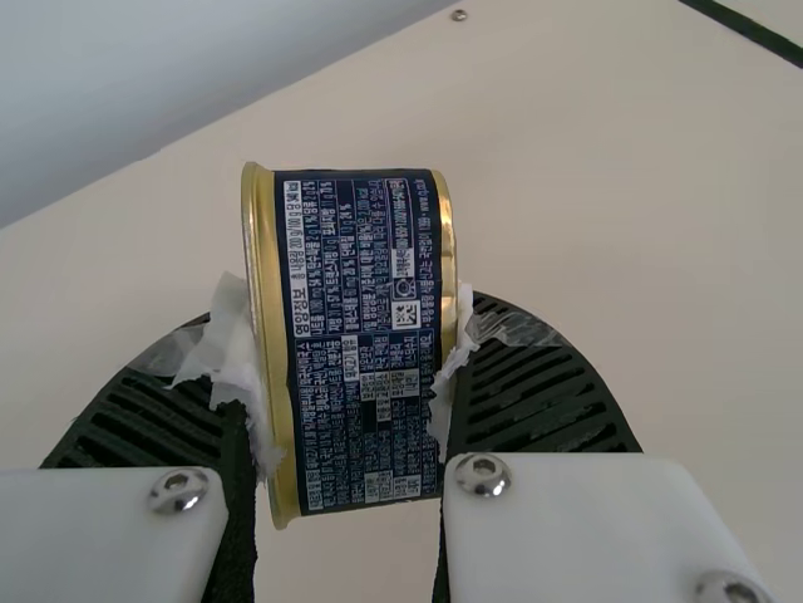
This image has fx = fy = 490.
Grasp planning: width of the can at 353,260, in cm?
4.4 centimeters
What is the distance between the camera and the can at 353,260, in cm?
10.7 centimeters
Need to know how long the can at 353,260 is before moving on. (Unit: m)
0.079 meters
